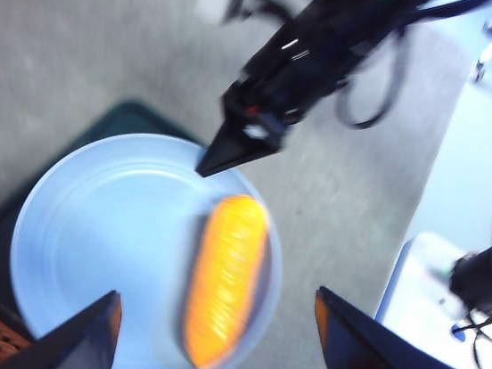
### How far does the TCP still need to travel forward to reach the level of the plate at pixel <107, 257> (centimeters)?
20.7cm

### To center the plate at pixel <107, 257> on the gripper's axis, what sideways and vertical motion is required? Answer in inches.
left: 3.9in / down: 3.8in

